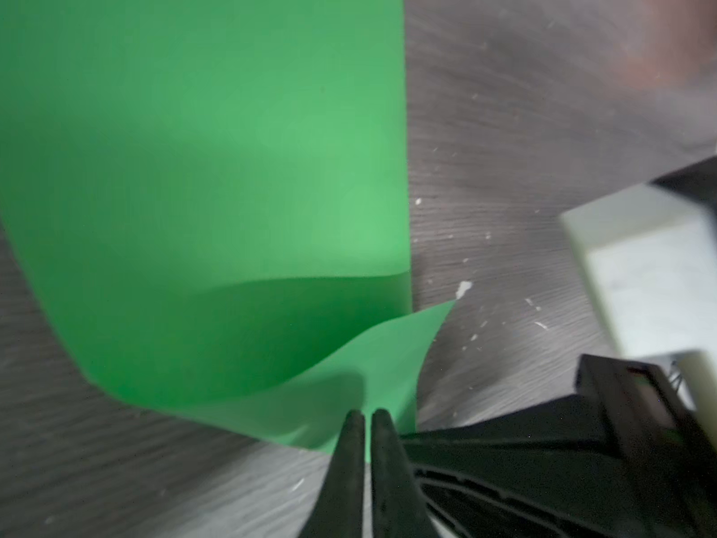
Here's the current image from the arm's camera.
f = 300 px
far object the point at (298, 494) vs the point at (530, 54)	point at (530, 54)
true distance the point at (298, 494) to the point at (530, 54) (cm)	20.1
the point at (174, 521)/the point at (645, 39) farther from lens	point at (645, 39)
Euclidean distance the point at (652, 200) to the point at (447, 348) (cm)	9.6
